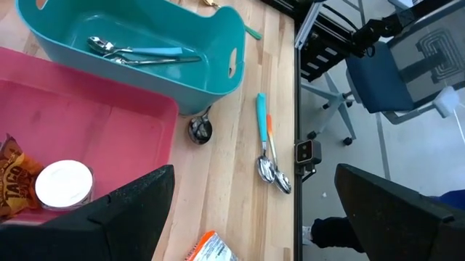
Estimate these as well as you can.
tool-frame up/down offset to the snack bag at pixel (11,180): Down: 60 mm.
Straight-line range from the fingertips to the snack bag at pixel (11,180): 243 mm.
